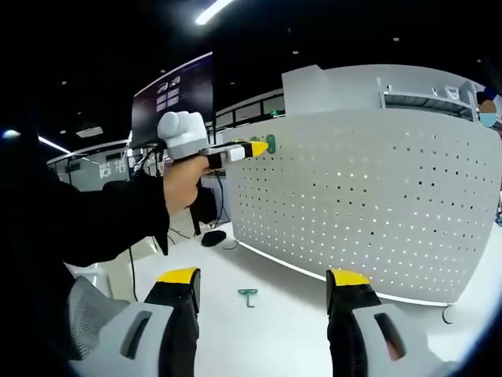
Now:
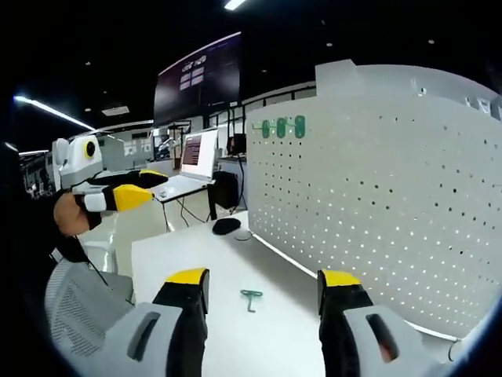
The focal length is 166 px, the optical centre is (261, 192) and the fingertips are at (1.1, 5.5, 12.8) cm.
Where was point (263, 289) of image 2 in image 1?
[257, 287]
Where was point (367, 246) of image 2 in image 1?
[350, 239]
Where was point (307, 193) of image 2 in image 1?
[284, 200]
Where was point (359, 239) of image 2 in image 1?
[342, 235]
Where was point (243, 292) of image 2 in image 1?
[240, 291]
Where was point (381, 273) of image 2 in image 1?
[367, 260]
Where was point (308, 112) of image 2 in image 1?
[279, 130]
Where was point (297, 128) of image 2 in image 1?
[269, 145]
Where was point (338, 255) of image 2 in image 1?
[326, 251]
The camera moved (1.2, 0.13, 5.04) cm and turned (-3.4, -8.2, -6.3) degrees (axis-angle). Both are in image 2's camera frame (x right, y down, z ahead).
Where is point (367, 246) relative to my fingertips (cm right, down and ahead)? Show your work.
In image 1: (350, 239)
Lens distortion: too large to triangulate
Depth ≈ 22.5 cm
Right of the camera ≈ 17.7 cm
Down from the camera ≈ 8.9 cm
Offset = (right, down, depth) − fingertips = (17.7, 8.9, 22.5) − (1.1, 5.5, 12.8) = (16.6, 3.4, 9.7) cm
Is that point where the fingertips would close? no
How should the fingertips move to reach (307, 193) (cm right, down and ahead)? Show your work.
In image 1: (284, 200)
Lens distortion: small
Without the rotation = (284, 200) rotated by (3.4, 8.2, 6.3) degrees = (308, 194)
Parallax in x = 308 − 307 = 1 px, too small to triangulate
Depth ≈ 31.3 cm
Right of the camera ≈ 9.1 cm
Down from the camera ≈ 0.2 cm
Offset = (right, down, depth) − fingertips = (9.1, 0.2, 31.3) − (1.1, 5.5, 12.8) = (8.0, -5.3, 18.5) cm
Is that point where the fingertips would close? no
